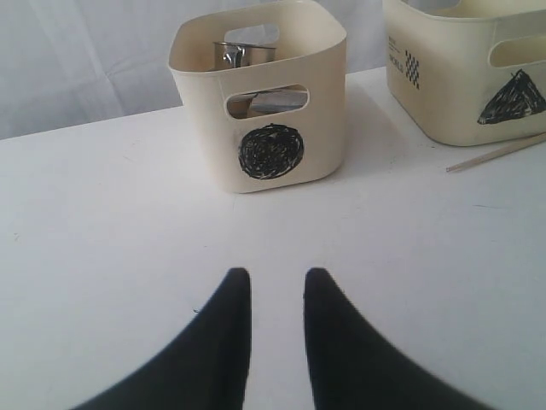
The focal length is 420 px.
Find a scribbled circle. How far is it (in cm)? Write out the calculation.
Location: (271, 149)
Endpoints: (239, 162), (302, 140)
Span in the image = √((302 − 239)² + (162 − 140)²) = 67 px
Physical span ≈ 6.9 cm
Distance = focal length × physical span / span in the image = 420 × 6.9 / 67 = 43.3 cm
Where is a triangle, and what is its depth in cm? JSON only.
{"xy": [518, 100], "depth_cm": 44.3}
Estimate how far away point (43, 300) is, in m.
0.38
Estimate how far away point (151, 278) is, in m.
0.38
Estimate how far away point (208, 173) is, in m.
0.53
